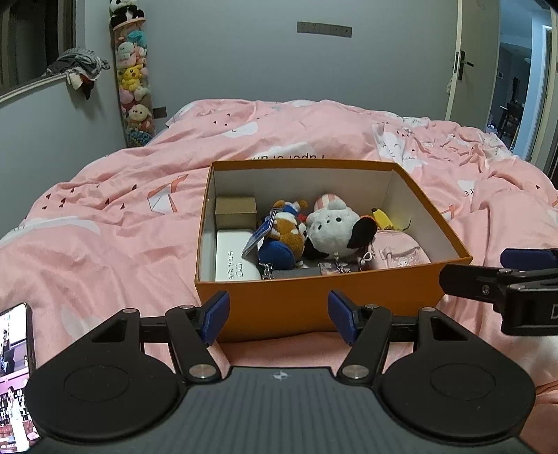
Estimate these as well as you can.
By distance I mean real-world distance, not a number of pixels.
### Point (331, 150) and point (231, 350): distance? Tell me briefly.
Around 44.6 centimetres.

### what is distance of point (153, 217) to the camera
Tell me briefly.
33.1 centimetres, roughly.

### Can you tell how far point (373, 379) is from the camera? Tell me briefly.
Somewhere near 5.7 centimetres.

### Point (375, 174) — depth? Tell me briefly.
Around 36.1 centimetres.

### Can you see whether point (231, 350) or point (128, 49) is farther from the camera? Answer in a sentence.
I think point (128, 49).

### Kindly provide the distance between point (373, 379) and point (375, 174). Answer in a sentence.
They're about 34.9 centimetres apart.

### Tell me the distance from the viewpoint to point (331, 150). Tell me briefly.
Depth: 53.2 centimetres.

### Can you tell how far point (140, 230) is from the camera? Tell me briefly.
Roughly 30.0 centimetres.

